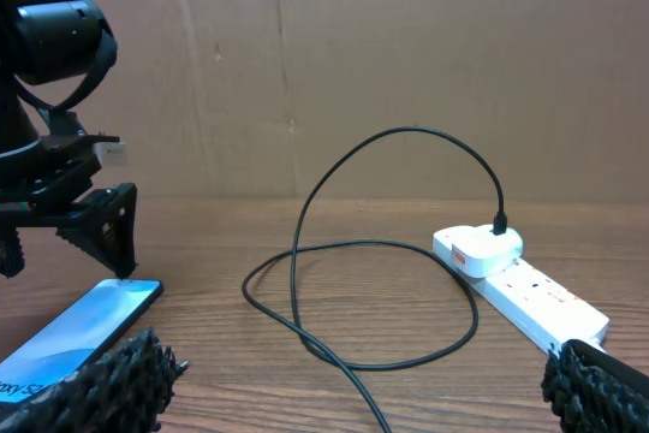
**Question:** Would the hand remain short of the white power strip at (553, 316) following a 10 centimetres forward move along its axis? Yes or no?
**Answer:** yes

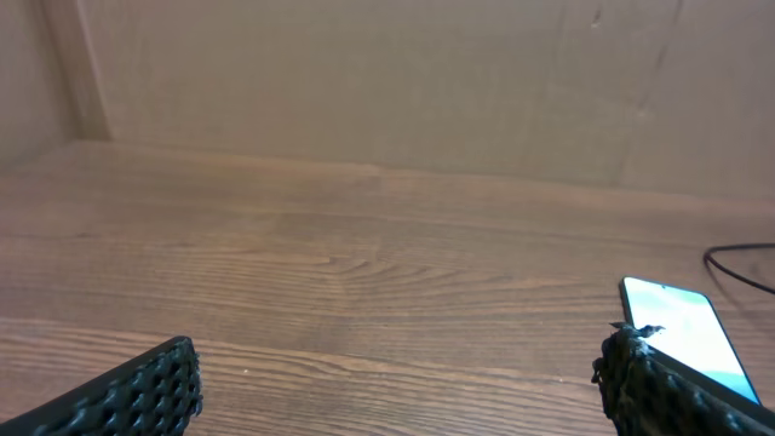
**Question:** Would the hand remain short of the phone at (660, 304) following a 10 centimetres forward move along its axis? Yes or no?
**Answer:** yes

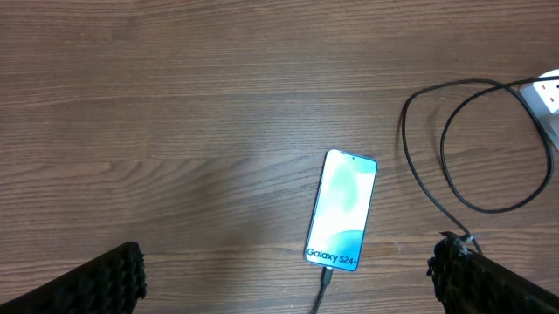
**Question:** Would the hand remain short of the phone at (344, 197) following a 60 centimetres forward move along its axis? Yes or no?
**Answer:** no

